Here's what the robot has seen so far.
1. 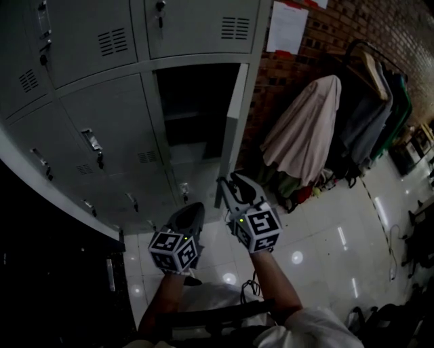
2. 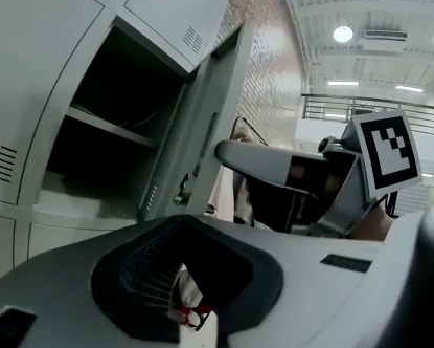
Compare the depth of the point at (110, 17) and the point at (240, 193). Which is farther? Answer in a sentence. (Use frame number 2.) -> The point at (240, 193) is the farther one.
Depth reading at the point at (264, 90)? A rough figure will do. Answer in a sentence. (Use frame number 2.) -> It's roughly 1885 mm from the lens.
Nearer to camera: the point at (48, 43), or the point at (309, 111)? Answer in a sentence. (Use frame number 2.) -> The point at (48, 43) is closer to the camera.
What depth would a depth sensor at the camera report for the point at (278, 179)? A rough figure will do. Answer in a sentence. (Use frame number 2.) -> I'd say 133 mm.
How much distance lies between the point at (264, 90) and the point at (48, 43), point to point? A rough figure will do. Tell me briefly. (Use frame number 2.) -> 2182 mm
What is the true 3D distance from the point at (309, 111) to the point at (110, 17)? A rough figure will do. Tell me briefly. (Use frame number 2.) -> About 5561 mm apart.
